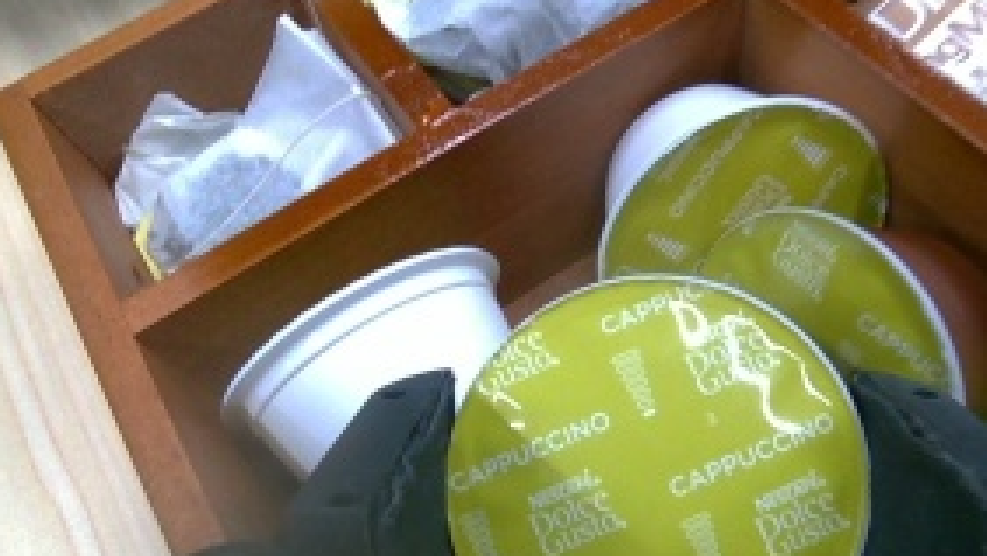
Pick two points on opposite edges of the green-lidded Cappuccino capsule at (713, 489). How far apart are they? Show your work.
Physical span ≈ 4.7 cm
Edge pixels: (449, 489), (866, 489)
Apparent span = 866 − 449 = 417 px
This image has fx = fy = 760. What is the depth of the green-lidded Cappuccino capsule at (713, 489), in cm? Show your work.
Depth = focal length × physical span ÷ apparent span = 760 × 4.7 ÷ 417 = 8.6 cm
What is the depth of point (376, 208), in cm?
12.4
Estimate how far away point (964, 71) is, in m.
0.14
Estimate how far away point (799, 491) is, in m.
0.08
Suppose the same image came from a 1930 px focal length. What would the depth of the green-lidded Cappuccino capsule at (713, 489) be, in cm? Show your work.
Depth = focal length × physical span ÷ apparent span = 1930 × 4.7 ÷ 417 = 21.8 cm
